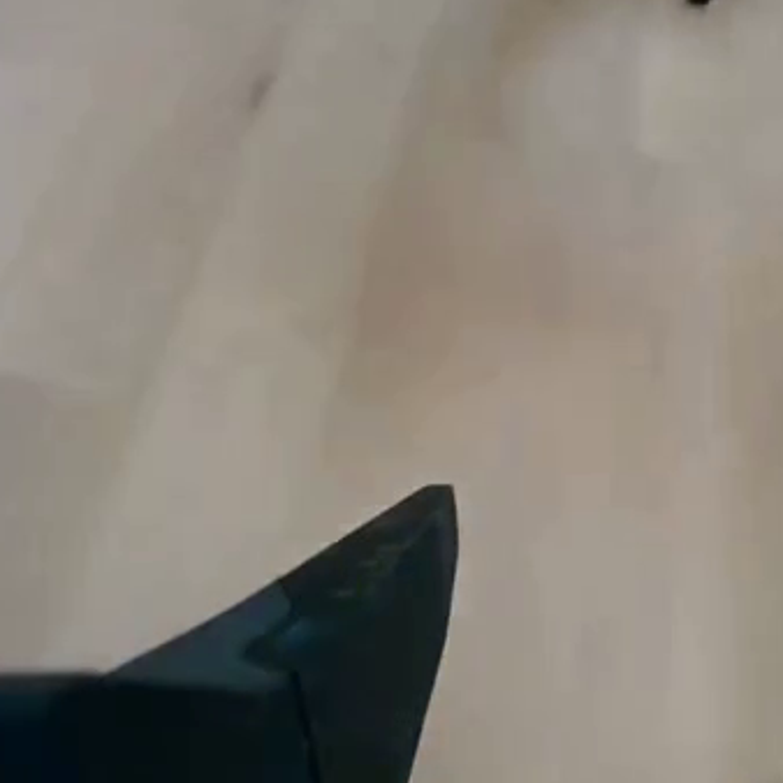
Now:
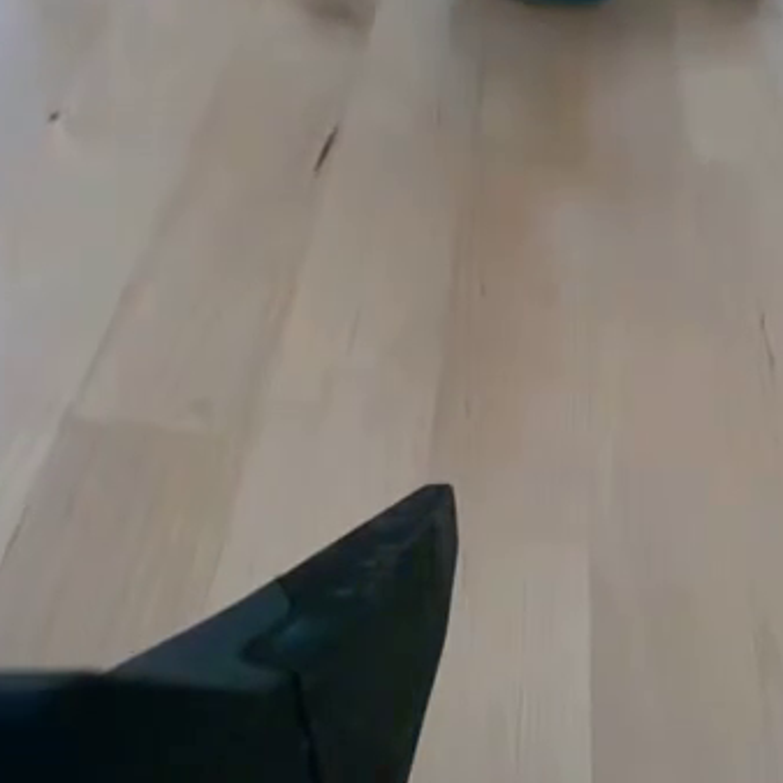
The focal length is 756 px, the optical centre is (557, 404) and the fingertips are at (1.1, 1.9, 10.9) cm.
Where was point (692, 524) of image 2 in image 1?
[563, 522]
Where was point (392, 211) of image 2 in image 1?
[314, 175]
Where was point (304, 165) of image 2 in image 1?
[227, 109]
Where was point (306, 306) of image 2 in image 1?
[213, 269]
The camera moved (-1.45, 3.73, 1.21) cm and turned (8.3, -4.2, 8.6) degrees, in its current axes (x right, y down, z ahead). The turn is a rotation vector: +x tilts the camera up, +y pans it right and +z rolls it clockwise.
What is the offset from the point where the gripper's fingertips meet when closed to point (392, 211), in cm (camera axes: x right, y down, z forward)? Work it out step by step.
Match in image 1: (314, 175)
Lens distortion: small
With the camera's turn undone = (314, 175) rotated by (-8.3, 4.2, -8.6) degrees = (358, 326)
Parallax in y = 326 − 211 = 115 px
Pixels from centre = 326 − 404 = -78 px
Depth = (focal length × move down − pixels from centre × move ahead) / parallax = (756 × 3.73 − (-78) × 1.21) / 115 = (2819.88 − (-94.38)) / 115 = 2914.26 / 115 = 25.3 cm
Right of the camera = (x − centre x) × depth / focal length = (392 − 557) × 25.3 / 756 = -5.5 cm
Down from the camera = (y − centre y) × depth / focal length = (211 − 404) × 25.3 / 756 = -6.5 cm
From the fingertips = (right, down, depth) − fingertips = (-5.5, -6.5, 25.3) − (1.1, 1.9, 10.9) = (-6.6, -8.4, 14.4) cm
Is that point where the fingertips would close? no
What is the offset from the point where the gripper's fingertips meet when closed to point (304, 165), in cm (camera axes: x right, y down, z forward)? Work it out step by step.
Match in image 1: (227, 109)
Lens distortion: small
With the camera's turn undone = (227, 109) rotated by (-8.3, 4.2, -8.6) degrees = (273, 280)
Parallax in y = 280 − 165 = 115 px
Pixels from centre = 280 − 404 = -124 px
Depth = (focal length × move down − pixels from centre × move ahead) / parallax = (756 × 3.73 − (-124) × 1.21) / 115 = (2819.88 − (-150.04)) / 115 = 2969.92 / 115 = 25.8 cm
Right of the camera = (x − centre x) × depth / focal length = (304 − 557) × 25.8 / 756 = -8.6 cm
Down from the camera = (y − centre y) × depth / focal length = (165 − 404) × 25.8 / 756 = -8.2 cm
From the fingertips = (right, down, depth) − fingertips = (-8.6, -8.2, 25.8) − (1.1, 1.9, 10.9) = (-9.7, -10.1, 14.9) cm
Is that point where the fingertips would close? no
